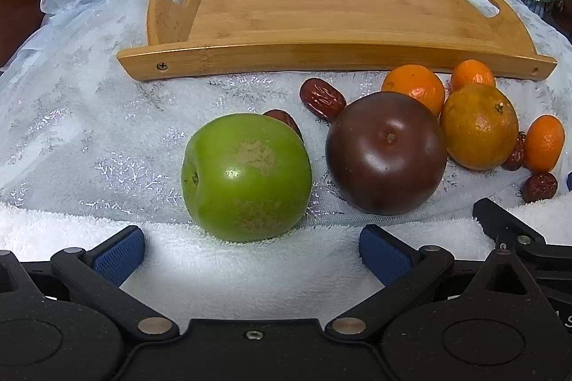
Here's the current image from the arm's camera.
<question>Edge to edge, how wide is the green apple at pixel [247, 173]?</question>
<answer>Around 54 mm across.</answer>
